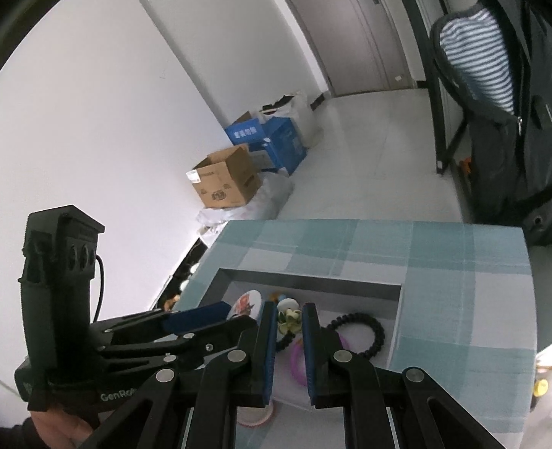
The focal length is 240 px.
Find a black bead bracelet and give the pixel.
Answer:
[364,329]

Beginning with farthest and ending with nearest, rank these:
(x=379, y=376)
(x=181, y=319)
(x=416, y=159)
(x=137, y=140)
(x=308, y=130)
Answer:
(x=308, y=130) > (x=416, y=159) > (x=137, y=140) > (x=181, y=319) > (x=379, y=376)

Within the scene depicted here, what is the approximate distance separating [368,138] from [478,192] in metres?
1.129

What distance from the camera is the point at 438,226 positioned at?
21.9 cm

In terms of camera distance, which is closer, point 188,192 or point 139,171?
point 139,171

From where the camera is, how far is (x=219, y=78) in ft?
3.925

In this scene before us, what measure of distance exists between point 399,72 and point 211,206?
1.981 meters

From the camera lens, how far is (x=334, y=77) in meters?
1.972

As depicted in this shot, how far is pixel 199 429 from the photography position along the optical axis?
0.040m

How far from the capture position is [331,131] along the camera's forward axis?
60.05 inches

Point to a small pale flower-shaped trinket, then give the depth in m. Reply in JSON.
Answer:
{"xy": [288, 317], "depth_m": 0.118}

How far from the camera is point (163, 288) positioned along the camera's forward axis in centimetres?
101.2

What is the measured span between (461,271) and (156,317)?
0.278 m

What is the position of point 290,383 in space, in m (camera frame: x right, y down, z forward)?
(0.011, 0.140, 0.174)

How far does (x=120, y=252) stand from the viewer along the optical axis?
0.858 metres

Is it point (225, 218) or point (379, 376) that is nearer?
point (379, 376)

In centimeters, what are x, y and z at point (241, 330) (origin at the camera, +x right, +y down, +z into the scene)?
(-2.3, 6.7, 13.9)

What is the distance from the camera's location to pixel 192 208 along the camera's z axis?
3.679 feet

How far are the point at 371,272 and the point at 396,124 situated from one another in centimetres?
141.5
